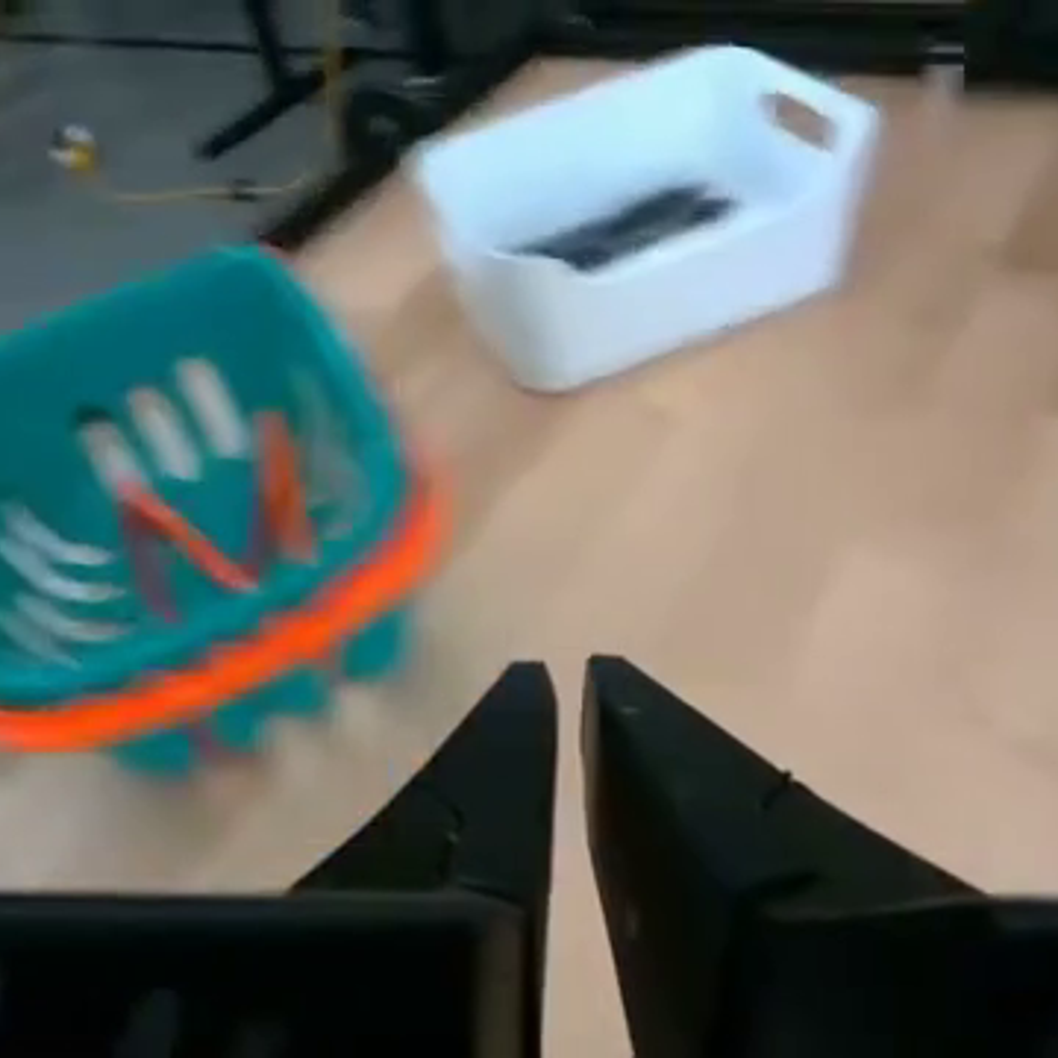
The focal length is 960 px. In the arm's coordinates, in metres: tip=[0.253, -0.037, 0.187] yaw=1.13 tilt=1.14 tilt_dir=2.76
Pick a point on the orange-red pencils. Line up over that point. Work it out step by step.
Orange-red pencils: at (195, 539)
Going straight down, the gripper lands: below the picture
Error right in the picture ≈ -0.157 m
Error up in the picture ≈ 0.244 m
Picture right, in the arm's axes = (cos(yaw), sin(yaw)) = (cos(1.13), sin(1.13)) = (0.427, 0.904)
Picture up, in the arm's axes = (-sin(yaw), cos(yaw)) = (-0.904, 0.427)
Move = error right × picture right + error up × picture up = -0.157 × (0.427, 0.904) + 0.244 × (-0.904, 0.427) = (-0.288, -0.038) m
Goal = tip + move = (0.253, -0.037) + (-0.288, -0.038) = (-0.035, -0.075) m
Distance to move = √((-0.288)² + (-0.038)²) = 0.290 m
Lined up before the move (within 0.02 m)? 0.290 ≥ 0.02, so no
